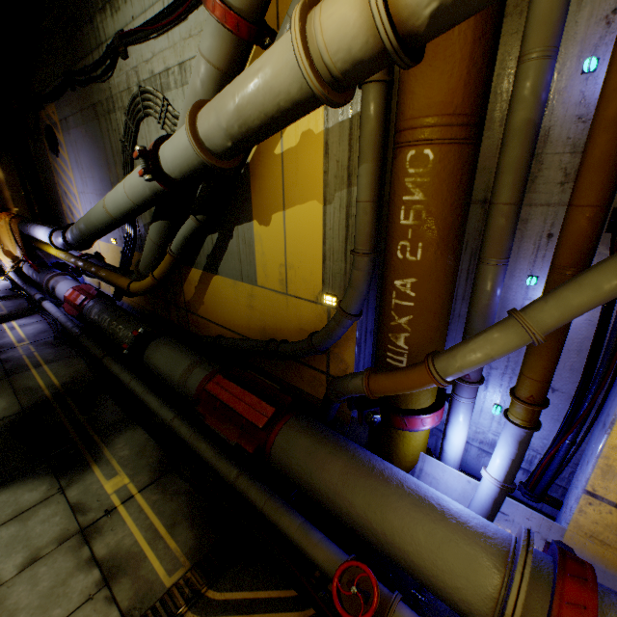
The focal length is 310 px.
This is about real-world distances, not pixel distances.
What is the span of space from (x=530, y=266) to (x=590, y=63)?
60.7 inches

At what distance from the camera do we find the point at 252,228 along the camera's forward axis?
4645 mm

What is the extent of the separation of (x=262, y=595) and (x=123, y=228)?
8048 millimetres

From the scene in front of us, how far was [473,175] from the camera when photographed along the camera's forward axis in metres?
2.70

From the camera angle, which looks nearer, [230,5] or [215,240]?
[230,5]

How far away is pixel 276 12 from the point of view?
3.38 metres

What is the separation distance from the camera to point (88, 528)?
11.0 ft

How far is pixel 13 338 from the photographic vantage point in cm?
759

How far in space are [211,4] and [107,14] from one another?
4474 millimetres

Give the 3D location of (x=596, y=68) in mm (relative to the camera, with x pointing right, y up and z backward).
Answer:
(2148, 1788, -2303)

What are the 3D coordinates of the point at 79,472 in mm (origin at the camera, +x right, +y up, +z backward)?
(-2986, -2144, -4023)

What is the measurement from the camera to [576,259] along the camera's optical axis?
7.80ft

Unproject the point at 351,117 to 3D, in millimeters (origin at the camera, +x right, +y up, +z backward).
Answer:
(440, 1964, -3166)

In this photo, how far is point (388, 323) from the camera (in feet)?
10.8

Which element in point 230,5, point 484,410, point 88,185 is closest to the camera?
point 230,5

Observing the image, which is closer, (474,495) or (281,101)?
(281,101)

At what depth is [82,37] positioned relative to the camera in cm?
637

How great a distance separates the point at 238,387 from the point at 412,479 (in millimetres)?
2433

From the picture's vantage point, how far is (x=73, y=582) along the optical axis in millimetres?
2906

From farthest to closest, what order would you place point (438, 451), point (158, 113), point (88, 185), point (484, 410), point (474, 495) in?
1. point (88, 185)
2. point (158, 113)
3. point (438, 451)
4. point (484, 410)
5. point (474, 495)

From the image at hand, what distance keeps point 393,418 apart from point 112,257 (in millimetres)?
9073

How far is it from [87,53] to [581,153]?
8867 mm

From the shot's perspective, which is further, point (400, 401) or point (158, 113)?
point (158, 113)
